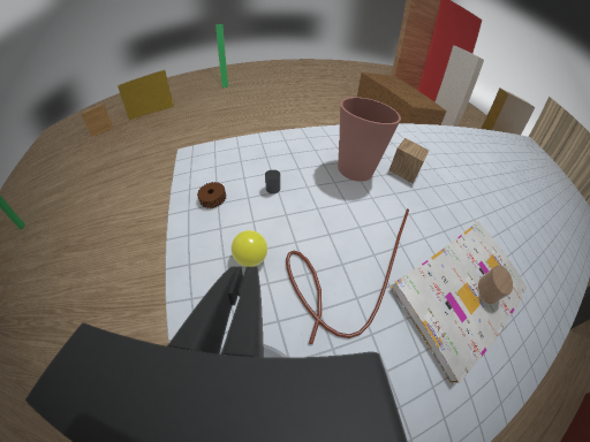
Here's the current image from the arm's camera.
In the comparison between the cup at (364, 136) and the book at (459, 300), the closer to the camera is the book.
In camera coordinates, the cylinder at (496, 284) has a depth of 19 centimeters.
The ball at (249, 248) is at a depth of 22 centimeters.
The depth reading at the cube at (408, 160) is 33 centimeters.
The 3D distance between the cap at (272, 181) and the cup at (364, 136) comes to 14 centimeters.
